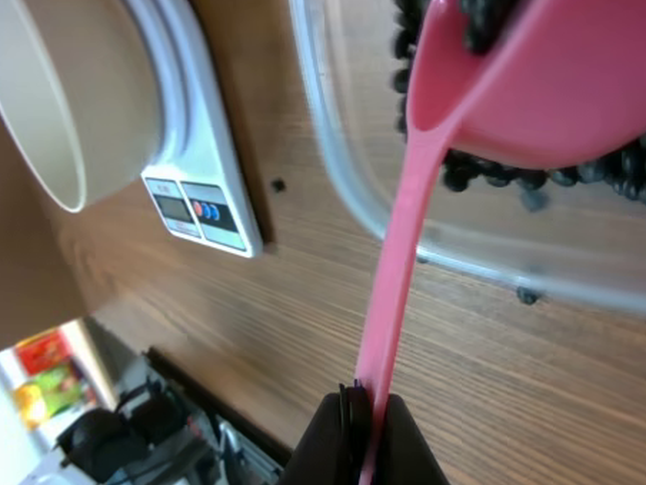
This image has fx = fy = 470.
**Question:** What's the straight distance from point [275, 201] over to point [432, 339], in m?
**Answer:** 0.147 meters

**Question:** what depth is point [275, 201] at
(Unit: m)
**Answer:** 0.335 meters

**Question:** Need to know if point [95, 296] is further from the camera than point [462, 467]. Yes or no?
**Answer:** yes

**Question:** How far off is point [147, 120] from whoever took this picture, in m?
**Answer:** 0.304 meters

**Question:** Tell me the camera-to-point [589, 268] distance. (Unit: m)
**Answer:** 0.179 meters

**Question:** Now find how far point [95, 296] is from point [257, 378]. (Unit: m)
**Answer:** 0.637 meters

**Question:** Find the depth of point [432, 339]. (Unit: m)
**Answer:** 0.267 meters

